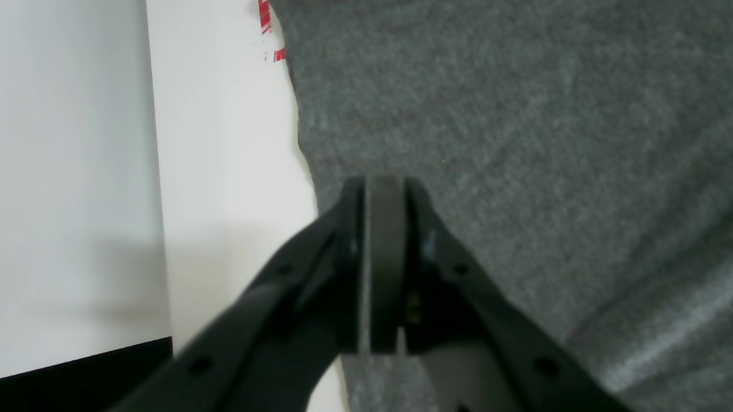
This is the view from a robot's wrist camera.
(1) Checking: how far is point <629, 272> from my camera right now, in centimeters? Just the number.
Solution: 17.7
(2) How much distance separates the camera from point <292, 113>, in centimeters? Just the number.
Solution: 29.6
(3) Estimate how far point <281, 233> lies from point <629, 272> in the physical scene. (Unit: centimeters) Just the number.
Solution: 21.5
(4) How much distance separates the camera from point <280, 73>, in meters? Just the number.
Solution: 0.304
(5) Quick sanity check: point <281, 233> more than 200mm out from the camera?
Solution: Yes.
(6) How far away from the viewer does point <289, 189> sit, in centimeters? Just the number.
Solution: 29.5
